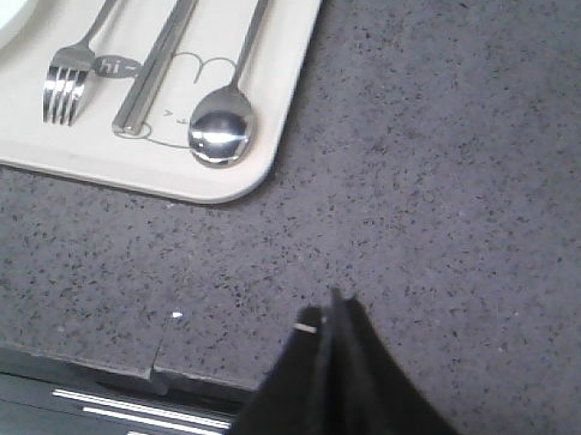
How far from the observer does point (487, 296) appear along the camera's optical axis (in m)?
0.29

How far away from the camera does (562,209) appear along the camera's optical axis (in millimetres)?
314

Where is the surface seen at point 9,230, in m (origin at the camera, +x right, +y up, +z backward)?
(-0.145, -0.006, -0.317)

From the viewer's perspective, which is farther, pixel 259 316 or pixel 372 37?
pixel 372 37

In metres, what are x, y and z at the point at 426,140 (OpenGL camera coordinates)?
(0.079, 0.044, -0.337)

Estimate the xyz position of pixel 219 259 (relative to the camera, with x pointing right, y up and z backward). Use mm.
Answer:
(-36, -21, -307)

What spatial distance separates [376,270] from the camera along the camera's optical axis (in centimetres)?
30.1

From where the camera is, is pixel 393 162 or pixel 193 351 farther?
pixel 393 162

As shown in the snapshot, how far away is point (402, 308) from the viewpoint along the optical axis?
291 millimetres

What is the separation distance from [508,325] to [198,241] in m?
0.16

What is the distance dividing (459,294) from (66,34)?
11.38 inches

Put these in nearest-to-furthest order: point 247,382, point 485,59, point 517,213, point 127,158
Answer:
point 247,382
point 517,213
point 127,158
point 485,59

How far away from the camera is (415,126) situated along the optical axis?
0.34 metres

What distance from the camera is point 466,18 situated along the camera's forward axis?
1.257 feet

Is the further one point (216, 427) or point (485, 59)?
point (485, 59)

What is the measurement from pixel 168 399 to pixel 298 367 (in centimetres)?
24.1

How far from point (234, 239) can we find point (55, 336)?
3.74 inches

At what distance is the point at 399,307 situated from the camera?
292mm

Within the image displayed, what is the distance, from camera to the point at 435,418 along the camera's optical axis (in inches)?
2.94

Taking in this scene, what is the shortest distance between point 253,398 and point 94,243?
0.25 meters

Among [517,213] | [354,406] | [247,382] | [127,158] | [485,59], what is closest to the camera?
[354,406]

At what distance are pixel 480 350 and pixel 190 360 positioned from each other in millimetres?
137

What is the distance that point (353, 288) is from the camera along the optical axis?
297 mm
